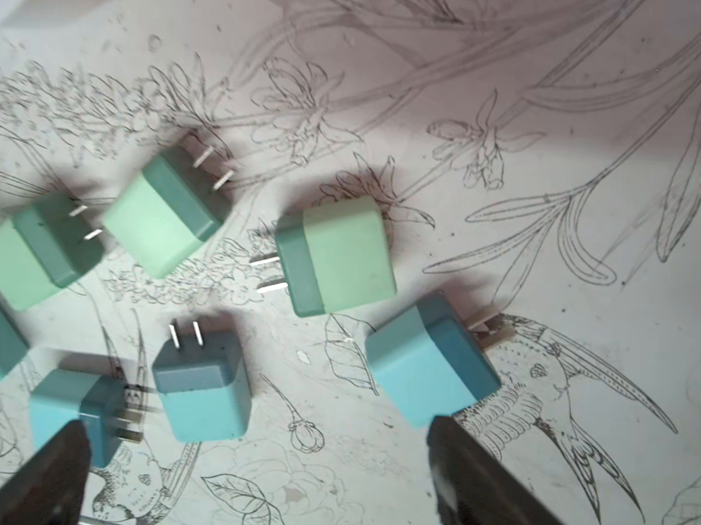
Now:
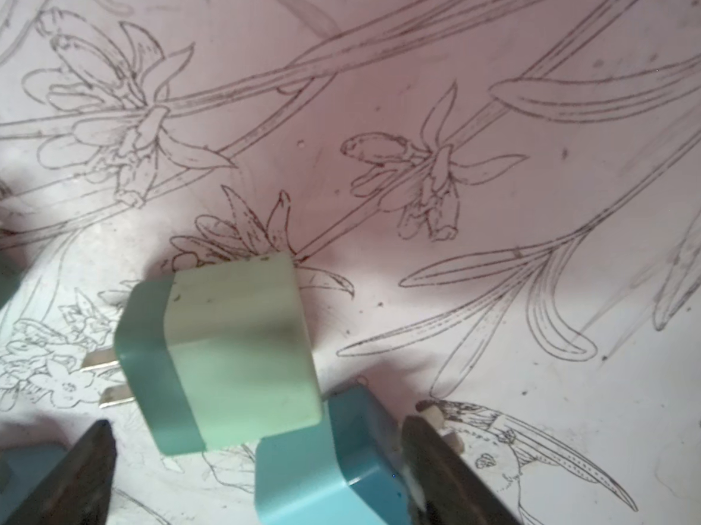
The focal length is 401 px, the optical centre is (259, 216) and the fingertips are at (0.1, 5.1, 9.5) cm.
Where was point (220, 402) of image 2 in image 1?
[334, 276]
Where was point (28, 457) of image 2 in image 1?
[214, 336]
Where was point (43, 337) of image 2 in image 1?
[234, 251]
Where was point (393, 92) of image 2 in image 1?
[458, 96]
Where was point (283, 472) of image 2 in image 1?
[388, 343]
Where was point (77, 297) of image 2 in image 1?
[259, 224]
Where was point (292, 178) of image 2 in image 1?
[396, 148]
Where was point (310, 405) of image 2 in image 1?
[389, 280]
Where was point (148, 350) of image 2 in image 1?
[296, 241]
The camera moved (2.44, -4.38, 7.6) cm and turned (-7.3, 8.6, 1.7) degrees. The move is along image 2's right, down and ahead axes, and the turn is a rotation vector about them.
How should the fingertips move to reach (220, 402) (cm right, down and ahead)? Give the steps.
In image 1: (334, 276)
Lens distortion: small
Corrected for the turn = (334, 276) rotated by (7.3, -8.6, -1.7) degrees = (273, 223)
Parallax in y = 223 - 402 = -179 px
Pixels from centre = 223 - 216 = 7 px
Depth = (focal length × move down - pixels from centre × move ahead) / parallax = (401 × (-4.38) - 7 × 7.6) / (-179) = (-1756.38 - 53.2) / (-179) = -1809.58 / (-179) = 10.1 cm
Right of the camera ≈ -1.0 cm
Down from the camera ≈ 4.4 cm
From the fingertips = (right, down, depth) - fingertips = (-1.0, 4.4, 10.1) - (0.1, 5.1, 9.5) = (-1.1, -0.7, 0.6) cm
Would the fingertips close on that exact spot? maybe
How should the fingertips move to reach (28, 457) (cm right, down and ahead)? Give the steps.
In image 1: (214, 336)
Lens distortion: small
Corrected for the turn = (214, 336) rotated by (7.3, -8.6, -1.7) degrees = (157, 287)
Parallax in y = 287 - 457 = -170 px
Pixels from centre = 287 - 216 = 71 px
Depth = (focal length × move down - pixels from centre × move ahead) / parallax = (401 × (-4.38) - 71 × 7.6) / (-170) = (-1756.38 - 539.6) / (-170) = -2295.98 / (-170) = 13.5 cm
Right of the camera ≈ -7.8 cm
Down from the camera ≈ 7.6 cm
From the fingertips = (right, down, depth) - fingertips = (-7.8, 7.6, 13.5) - (0.1, 5.1, 9.5) = (-7.9, 2.5, 4.0) cm
Would the fingertips close on that exact spot? no
